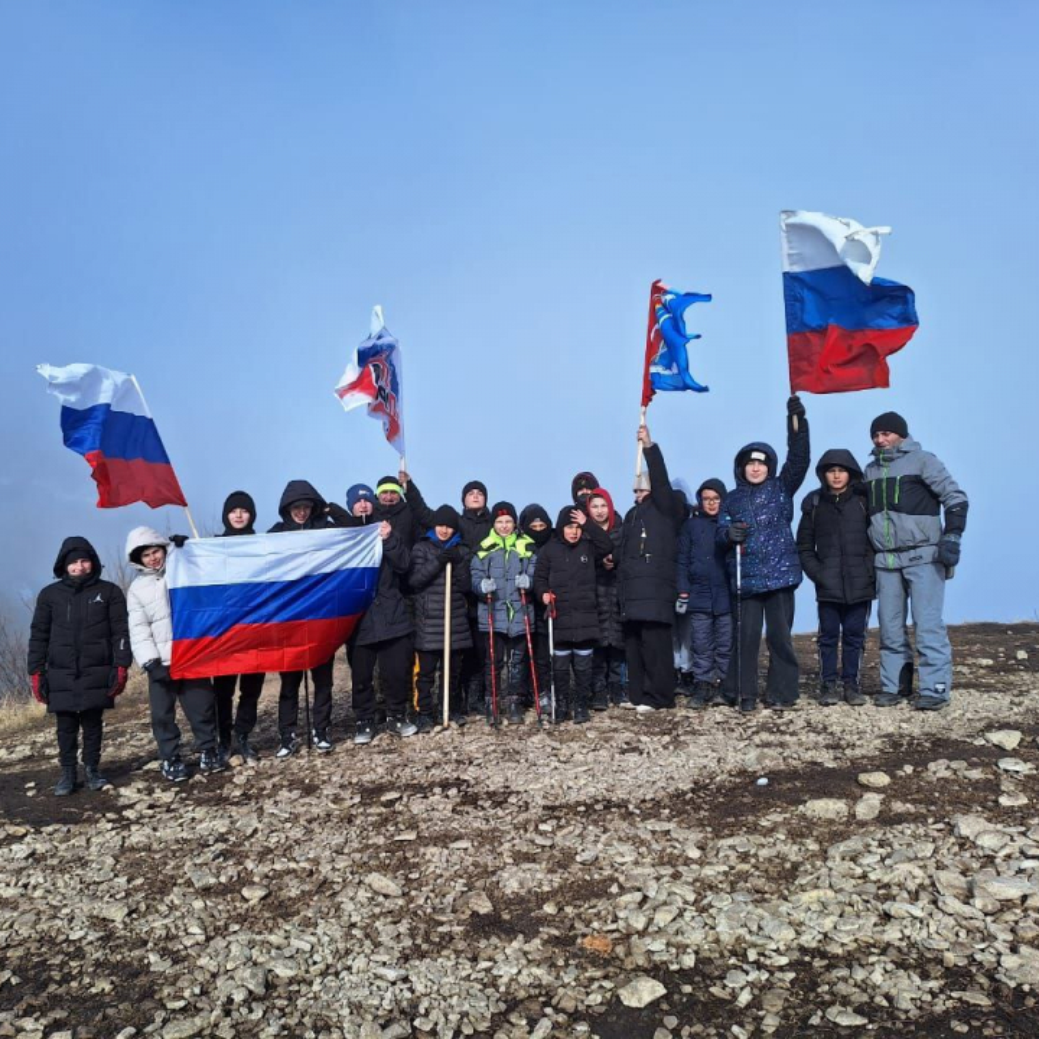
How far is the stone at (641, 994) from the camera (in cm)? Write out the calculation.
Edges: (621, 1004), (660, 981)
Physical size ≈ 22.8 cm
Size in the image = √((660 − 621)² + (1004 − 981)²) = 45 px
Focal length ≈ 870 px
Distance = focal length × physical size ÷ size in the image = 870 × 22.8 ÷ 45 = 440.8 cm
